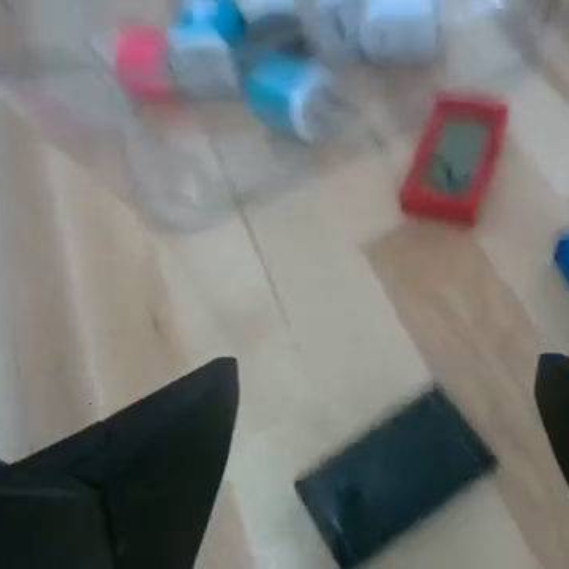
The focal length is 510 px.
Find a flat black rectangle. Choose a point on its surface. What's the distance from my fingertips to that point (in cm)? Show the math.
Where the fingertips would meet: at (395, 379), depth ≈ 11.0 cm
Flat black rectangle: at (395, 476), depth ≈ 18.1 cm
Ahead = object depth − fingertip depth = 18.1 − 11.0 = 7.1 cm
Right of the fingertips ≈ 0.7 cm
Down from the fingertips ≈ 4.7 cm
Total distance = √(ahead² + right² + down²) = √(7.1² + 0.7² + 4.7²) = 8.5 cm
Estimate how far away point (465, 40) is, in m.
0.31
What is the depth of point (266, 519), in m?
0.20
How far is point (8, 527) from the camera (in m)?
0.04
